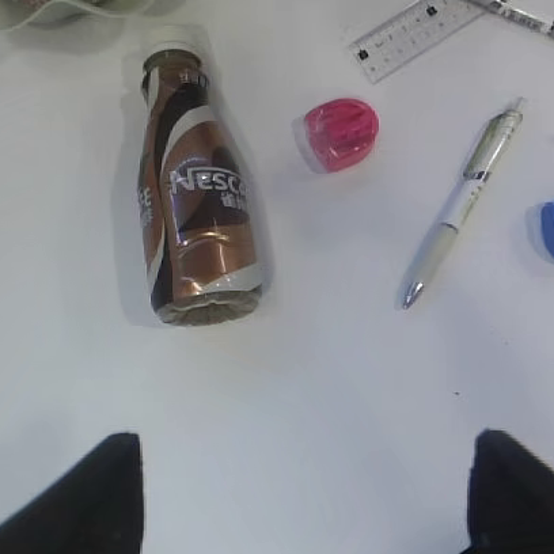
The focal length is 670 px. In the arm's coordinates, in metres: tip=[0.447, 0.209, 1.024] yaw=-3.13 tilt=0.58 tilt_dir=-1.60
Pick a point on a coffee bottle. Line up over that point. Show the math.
Coffee bottle: pixel (200, 245)
Spot straight below the gripper: (288, 457)
Gap right in the picture ≈ -0.046 m
Gap up in the picture ≈ 0.102 m
Picture right, in the arm's axes = (cos(yaw), sin(yaw)) = (cos(-3.13), sin(-3.13)) = (-1.000, -0.012)
Picture up, in the arm's axes = (-sin(yaw), cos(yaw)) = (0.012, -1.000)
Move = gap right × picture right + gap up × picture up = -0.046 × (-1.000, -0.012) + 0.102 × (0.012, -1.000) = (0.047, -0.101) m
New position = tip + move = (0.447, 0.209) + (0.047, -0.101) = (0.494, 0.108) m
Distance to move = √(0.047² + (-0.101)²) = 0.111 m
Lined up to begin with (within 0.02 m)? 0.111 ≥ 0.02, so no
